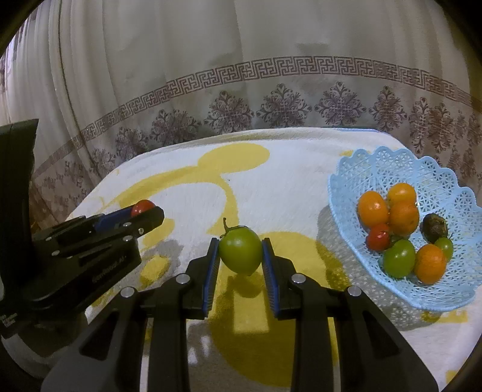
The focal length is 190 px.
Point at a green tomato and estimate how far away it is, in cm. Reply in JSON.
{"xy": [240, 252], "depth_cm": 10.5}
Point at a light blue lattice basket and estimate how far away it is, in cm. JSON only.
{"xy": [376, 168], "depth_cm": 19.2}
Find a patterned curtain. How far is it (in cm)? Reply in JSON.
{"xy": [271, 75], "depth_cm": 37.5}
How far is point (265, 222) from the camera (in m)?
0.219
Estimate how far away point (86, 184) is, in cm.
64.5
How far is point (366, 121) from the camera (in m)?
0.395
